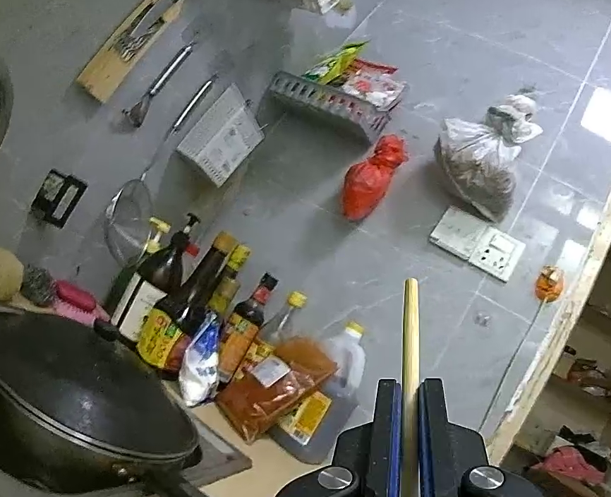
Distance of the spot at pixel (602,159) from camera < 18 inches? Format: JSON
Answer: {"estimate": false}
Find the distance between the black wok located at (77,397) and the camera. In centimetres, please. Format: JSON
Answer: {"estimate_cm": 36.7}
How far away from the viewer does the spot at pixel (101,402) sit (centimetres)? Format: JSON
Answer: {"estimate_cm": 38.3}
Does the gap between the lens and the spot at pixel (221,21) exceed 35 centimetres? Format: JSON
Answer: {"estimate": true}
